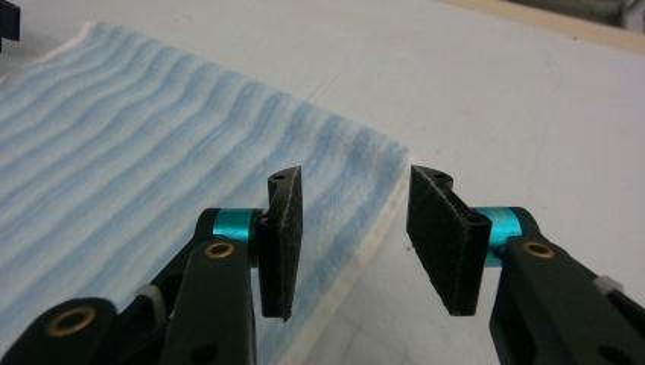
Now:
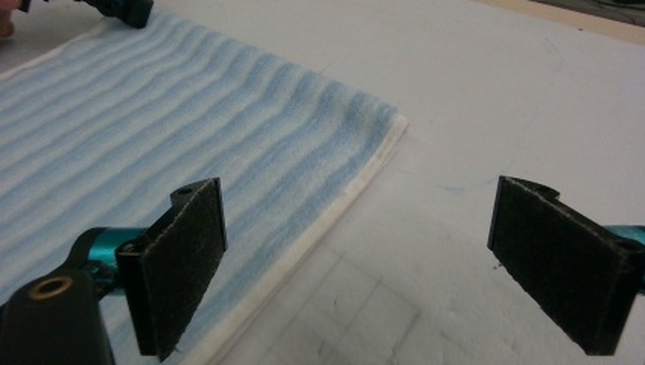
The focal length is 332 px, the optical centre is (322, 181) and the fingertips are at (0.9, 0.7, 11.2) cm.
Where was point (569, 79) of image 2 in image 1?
[573, 96]
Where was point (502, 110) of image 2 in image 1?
[511, 135]
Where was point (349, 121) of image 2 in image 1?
[355, 163]
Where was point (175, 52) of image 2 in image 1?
[143, 79]
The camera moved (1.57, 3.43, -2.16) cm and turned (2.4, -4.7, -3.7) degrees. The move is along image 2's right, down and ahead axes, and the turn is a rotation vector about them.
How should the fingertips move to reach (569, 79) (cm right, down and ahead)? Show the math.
Match in image 1: (573, 96)
Lens distortion: small
With the camera's turn undone = (573, 96) rotated by (-2.4, 4.7, 3.7) degrees = (621, 123)
Disparity in x = 621 - 569 = 52 px
Pixels from centre = 621 - 322 = 299 px
Depth = (focal length × move right - pixels from centre × move ahead) / disparity = (332 × 1.57 - 299 × (-2.16)) / 52 = (521.24 - (-645.84)) / 52 = 1167.08 / 52 = 22.4 cm
Right of the camera ≈ 16.9 cm
Down from the camera ≈ -7.0 cm
From the fingertips = (right, down, depth) - fingertips = (16.9, -7.0, 22.4) - (0.9, 0.7, 11.2) = (16.0, -7.7, 11.2) cm
Between the fingers? no
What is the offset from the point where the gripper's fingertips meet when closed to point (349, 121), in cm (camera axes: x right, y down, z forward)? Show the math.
Match in image 1: (355, 163)
Lens distortion: small
With the camera's turn undone = (355, 163) rotated by (-2.4, 4.7, 3.7) degrees = (383, 180)
Disparity in y = 180 - 121 = 59 px
Pixels from centre = 180 - 181 = -1 px
Depth = (focal length × move down - pixels from centre × move ahead) / disparity = (332 × 3.43 - (-1) × (-2.16)) / 59 = (1138.76 - 2.16) / 59 = 1136.6 / 59 = 19.3 cm
Right of the camera = (x - centre x) × depth / focal length = (349 - 322) × 19.3 / 332 = 1.6 cm
Down from the camera = (y - centre y) × depth / focal length = (121 - 181) × 19.3 / 332 = -3.5 cm
From the fingertips = (right, down, depth) - fingertips = (1.6, -3.5, 19.3) - (0.9, 0.7, 11.2) = (0.7, -4.2, 8.1) cm
Between the fingers? no
